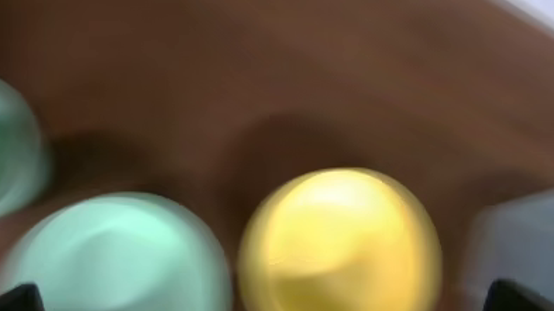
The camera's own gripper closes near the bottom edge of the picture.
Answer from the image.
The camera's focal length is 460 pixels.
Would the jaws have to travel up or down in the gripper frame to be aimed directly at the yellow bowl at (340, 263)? Down
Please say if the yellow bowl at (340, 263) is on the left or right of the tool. Right
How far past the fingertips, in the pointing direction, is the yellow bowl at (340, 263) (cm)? Roughly 19.7 cm
